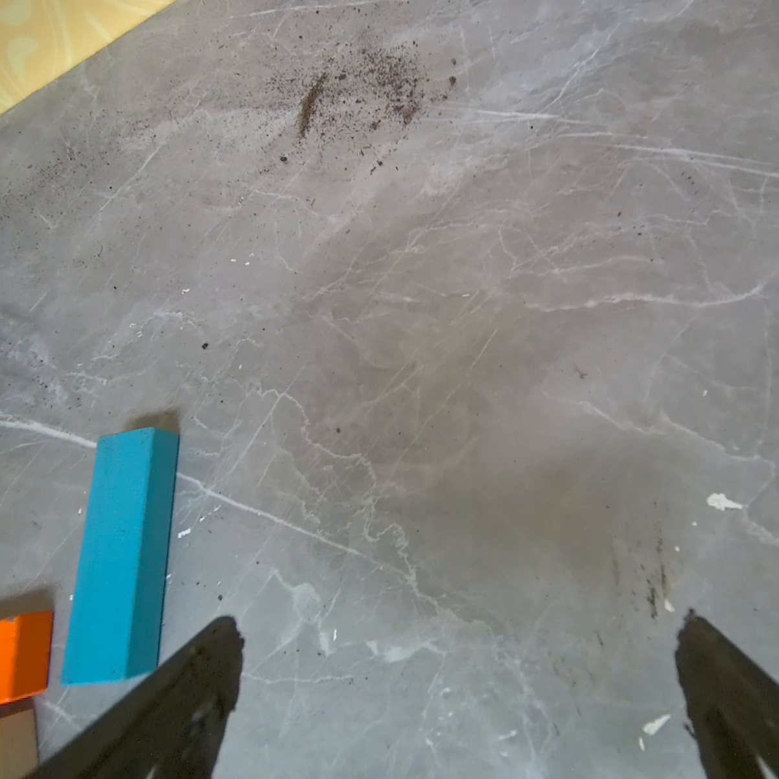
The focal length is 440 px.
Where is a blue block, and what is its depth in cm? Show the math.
Position in the image: (121, 572)
Edges: (80, 552), (165, 565)
Size in the image = sqrt((165 - 80)^2 + (565 - 552)^2) = 86 px
Actual size ≈ 3.5 cm
Distance from the camera = focal length * actual size / size in the image = 440 * 3.5 / 86 = 17.9 cm
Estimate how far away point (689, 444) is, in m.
0.155
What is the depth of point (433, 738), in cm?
14.6
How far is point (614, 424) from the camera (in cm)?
16.2
